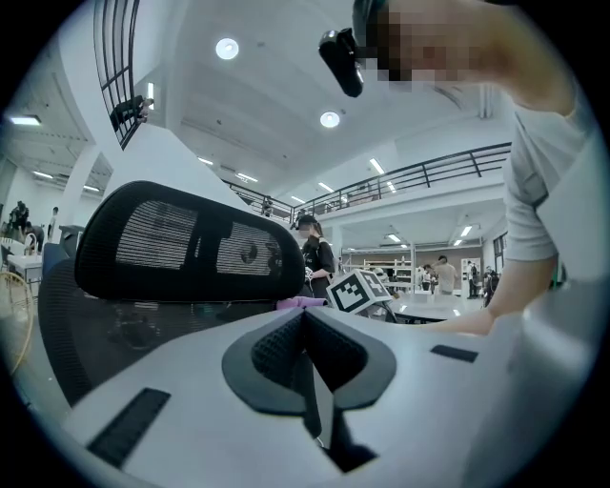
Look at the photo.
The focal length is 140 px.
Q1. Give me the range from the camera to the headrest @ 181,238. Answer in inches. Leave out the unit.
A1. 6.5

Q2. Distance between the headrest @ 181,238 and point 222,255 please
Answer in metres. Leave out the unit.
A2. 0.066

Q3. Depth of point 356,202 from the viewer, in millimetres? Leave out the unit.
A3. 4168

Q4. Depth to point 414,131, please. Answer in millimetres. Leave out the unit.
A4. 2885

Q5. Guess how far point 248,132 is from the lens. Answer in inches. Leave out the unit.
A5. 177.2

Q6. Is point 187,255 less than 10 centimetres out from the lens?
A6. no

